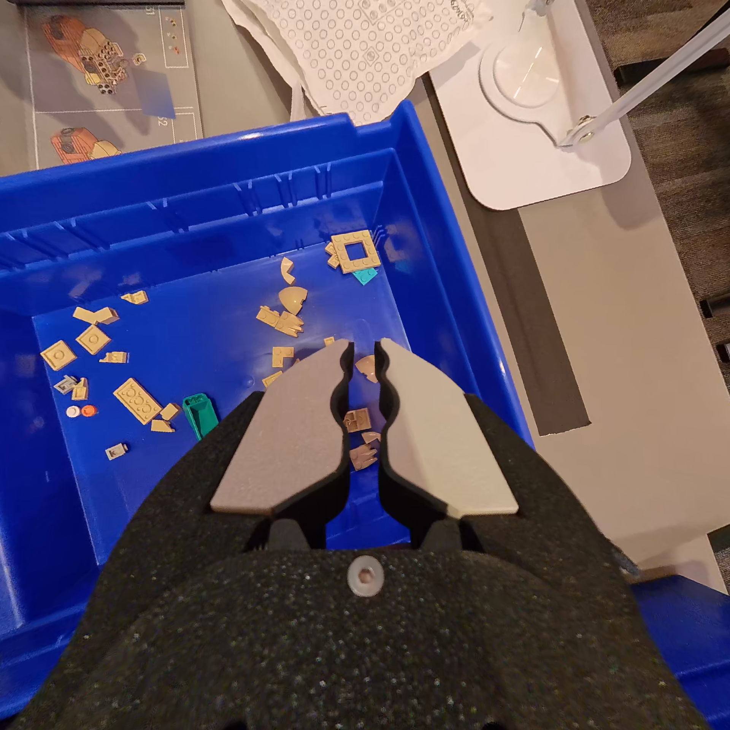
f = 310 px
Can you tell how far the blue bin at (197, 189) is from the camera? 17 cm
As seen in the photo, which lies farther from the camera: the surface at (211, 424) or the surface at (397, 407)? The surface at (211, 424)
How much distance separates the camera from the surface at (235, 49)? 26 cm
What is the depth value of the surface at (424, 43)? 24 cm
